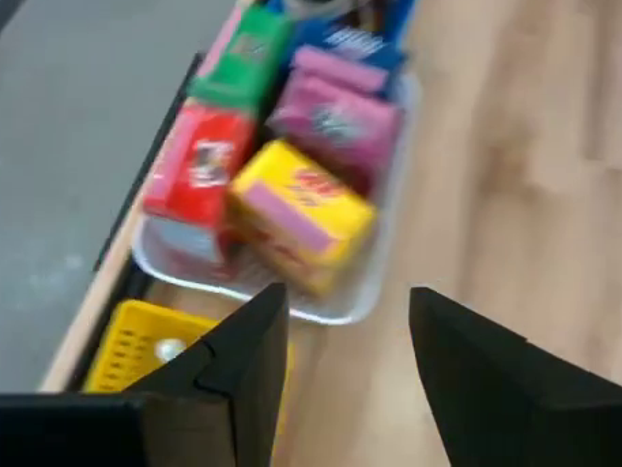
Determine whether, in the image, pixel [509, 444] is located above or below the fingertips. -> Pixel [509, 444] appears below the fingertips in the image.
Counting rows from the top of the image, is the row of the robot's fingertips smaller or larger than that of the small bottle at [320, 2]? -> The row number is larger for the robot's fingertips.
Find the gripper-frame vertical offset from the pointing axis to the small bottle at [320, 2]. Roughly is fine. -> The TCP, moving up or down in the tool frame to center on the small bottle at [320, 2], needs to go 4 inches up.
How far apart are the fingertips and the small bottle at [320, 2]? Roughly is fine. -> The Euclidean distance from the gripper fingertips to the small bottle at [320, 2] is 11 inches.
